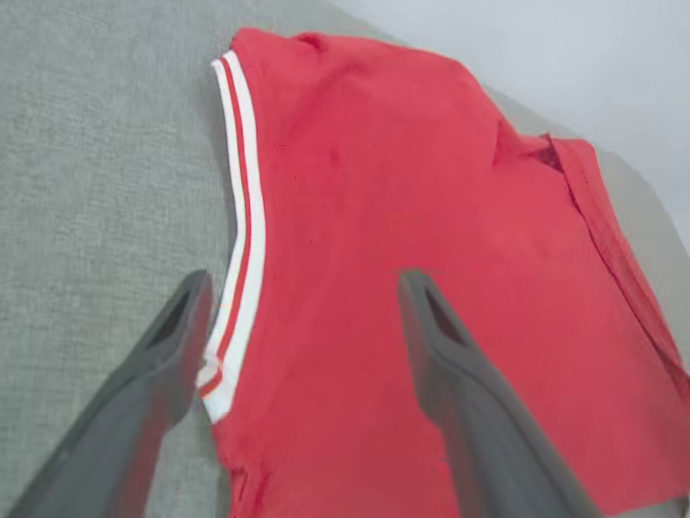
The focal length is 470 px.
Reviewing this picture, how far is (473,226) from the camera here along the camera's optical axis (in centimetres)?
30.9

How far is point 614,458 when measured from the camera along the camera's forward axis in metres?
0.320

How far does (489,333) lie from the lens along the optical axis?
0.288 m

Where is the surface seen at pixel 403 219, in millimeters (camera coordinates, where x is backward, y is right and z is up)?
(-265, 32, 22)

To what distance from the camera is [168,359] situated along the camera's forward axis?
0.080 metres

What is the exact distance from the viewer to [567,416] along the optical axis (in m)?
0.306

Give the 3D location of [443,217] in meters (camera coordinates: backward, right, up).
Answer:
(-0.287, 0.059, 0.025)

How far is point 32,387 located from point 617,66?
79.7 centimetres

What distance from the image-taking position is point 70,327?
158mm

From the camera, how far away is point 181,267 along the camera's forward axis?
0.192m

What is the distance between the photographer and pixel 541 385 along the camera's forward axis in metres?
0.301

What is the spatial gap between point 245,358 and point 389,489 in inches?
3.46

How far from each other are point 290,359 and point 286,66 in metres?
0.150

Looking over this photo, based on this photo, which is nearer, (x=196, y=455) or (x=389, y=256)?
(x=196, y=455)

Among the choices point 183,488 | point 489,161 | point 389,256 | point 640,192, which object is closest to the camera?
point 183,488

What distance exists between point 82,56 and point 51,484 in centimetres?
21.3

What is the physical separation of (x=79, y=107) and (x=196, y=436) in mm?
150

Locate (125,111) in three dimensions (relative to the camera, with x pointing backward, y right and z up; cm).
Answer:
(-20.7, -10.1, 6.9)

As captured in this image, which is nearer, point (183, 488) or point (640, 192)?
point (183, 488)

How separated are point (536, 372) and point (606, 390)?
0.242 ft

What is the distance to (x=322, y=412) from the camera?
19.7cm

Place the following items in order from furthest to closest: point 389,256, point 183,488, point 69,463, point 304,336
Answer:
point 389,256, point 304,336, point 183,488, point 69,463
